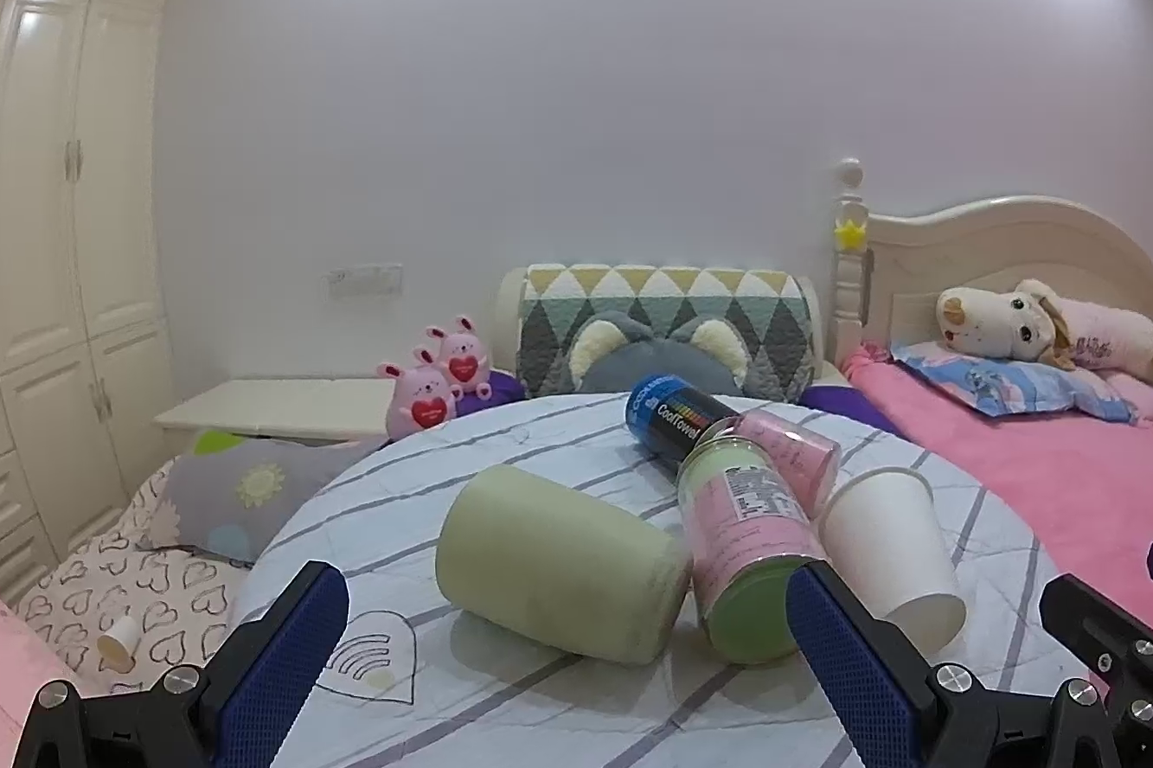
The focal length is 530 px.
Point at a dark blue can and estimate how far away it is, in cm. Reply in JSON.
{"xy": [675, 418], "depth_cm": 38.6}
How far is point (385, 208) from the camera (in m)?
1.319
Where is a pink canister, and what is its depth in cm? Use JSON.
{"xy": [788, 452], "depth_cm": 32.4}
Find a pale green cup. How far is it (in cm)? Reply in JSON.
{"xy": [563, 579], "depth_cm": 21.3}
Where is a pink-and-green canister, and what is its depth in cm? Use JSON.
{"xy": [745, 544], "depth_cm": 21.7}
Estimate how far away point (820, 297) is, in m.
1.222
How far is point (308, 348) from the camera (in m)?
1.508
